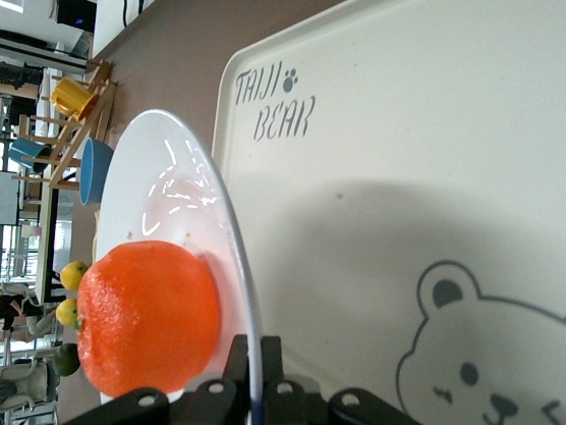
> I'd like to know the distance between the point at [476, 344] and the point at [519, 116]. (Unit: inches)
About 4.1 inches, straight-line.
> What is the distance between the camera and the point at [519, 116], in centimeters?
17.1 centimeters.
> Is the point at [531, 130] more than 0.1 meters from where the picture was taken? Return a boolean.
True
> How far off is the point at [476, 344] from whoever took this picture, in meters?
It's about 0.178 meters away.
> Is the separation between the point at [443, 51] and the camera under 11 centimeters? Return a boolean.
False
